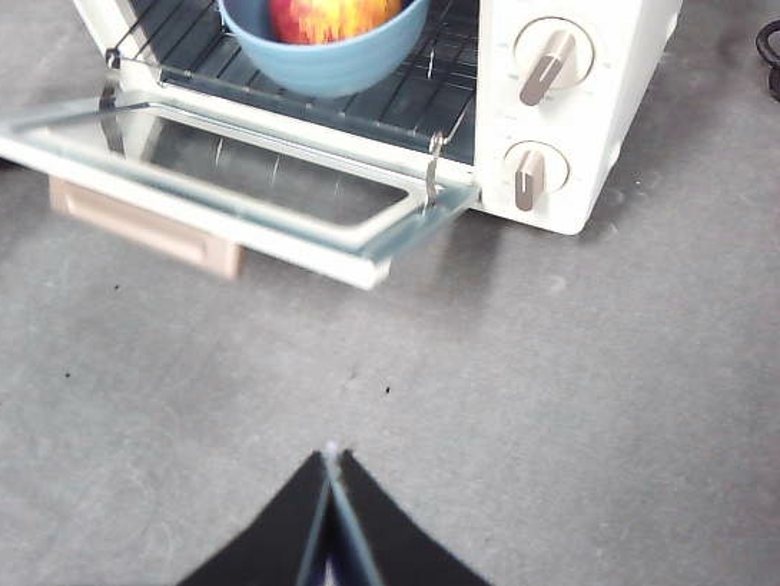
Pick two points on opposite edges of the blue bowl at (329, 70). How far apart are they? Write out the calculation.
Physical span ≈ 9.2 cm
Edge pixels: (242, 49), (411, 49)
Span in pixels = 411 − 242 = 169 px
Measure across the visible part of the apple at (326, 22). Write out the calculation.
Physical span ≈ 6.4 cm
Edge pixels: (272, 22), (384, 22)
Span in pixels = 384 − 272 = 112 px
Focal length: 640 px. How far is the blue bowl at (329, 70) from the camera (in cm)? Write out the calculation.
Distance = focal length × physical span / span in pixels = 640 × 9.2 / 169 = 34.8 cm
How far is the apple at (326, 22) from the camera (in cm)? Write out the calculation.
Distance = focal length × physical span / span in pixels = 640 × 6.4 / 112 = 36.6 cm
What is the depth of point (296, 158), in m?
0.507
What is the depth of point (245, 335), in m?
0.436
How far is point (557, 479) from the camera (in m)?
0.360
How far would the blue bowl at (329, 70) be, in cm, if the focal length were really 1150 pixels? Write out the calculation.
Distance = focal length × physical span / span in pixels = 1150 × 9.2 / 169 = 62.6 cm
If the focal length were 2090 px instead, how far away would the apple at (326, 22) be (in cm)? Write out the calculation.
Distance = focal length × physical span / span in pixels = 2090 × 6.4 / 112 = 119.4 cm
